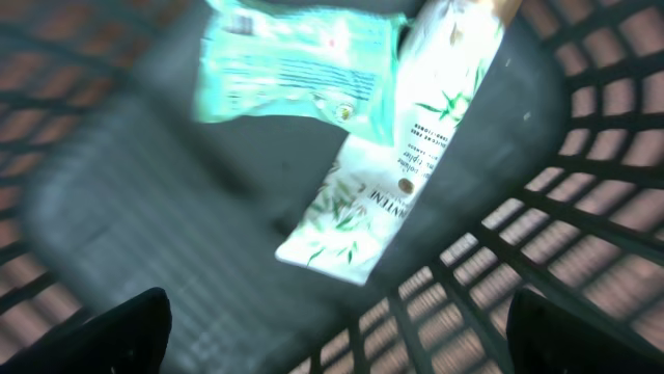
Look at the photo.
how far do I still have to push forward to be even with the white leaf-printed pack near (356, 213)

11.0 centimeters more.

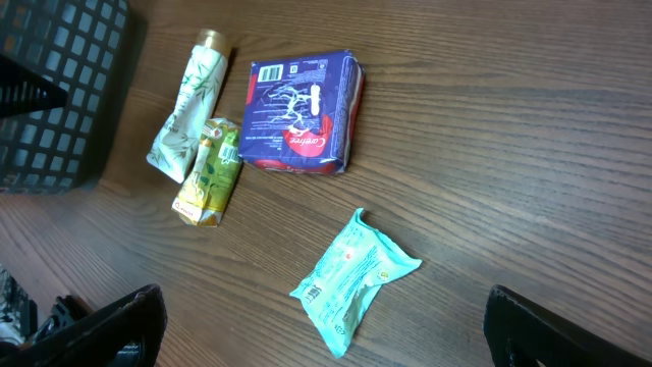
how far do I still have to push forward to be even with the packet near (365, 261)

18.0 centimeters more.

